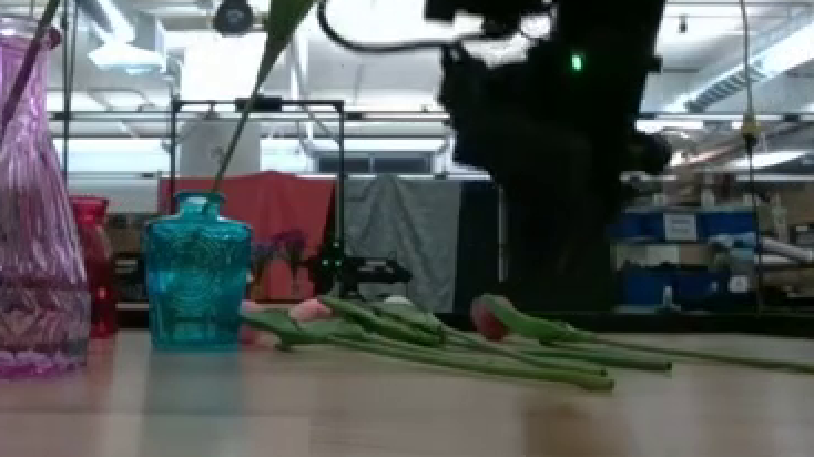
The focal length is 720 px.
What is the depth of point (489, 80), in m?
0.422
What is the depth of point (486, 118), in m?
0.365
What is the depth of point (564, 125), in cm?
40.0
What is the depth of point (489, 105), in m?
0.428
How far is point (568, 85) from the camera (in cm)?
39.6
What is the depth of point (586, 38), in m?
0.388
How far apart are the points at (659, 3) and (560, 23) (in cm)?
5.1
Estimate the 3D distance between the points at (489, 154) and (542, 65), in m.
0.092
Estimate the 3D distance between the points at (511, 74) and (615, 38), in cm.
6.1
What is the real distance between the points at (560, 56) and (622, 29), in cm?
3.4
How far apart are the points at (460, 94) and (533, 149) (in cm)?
9.2
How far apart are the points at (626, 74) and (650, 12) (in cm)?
3.4
